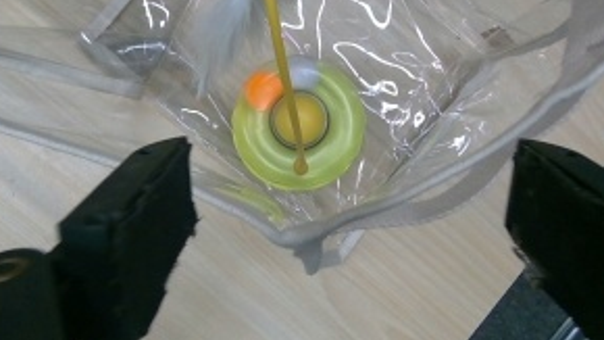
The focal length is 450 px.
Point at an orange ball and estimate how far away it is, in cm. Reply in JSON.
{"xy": [263, 88], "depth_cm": 29.2}
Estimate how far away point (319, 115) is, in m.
0.29
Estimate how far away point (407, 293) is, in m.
0.35
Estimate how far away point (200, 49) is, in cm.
33.1
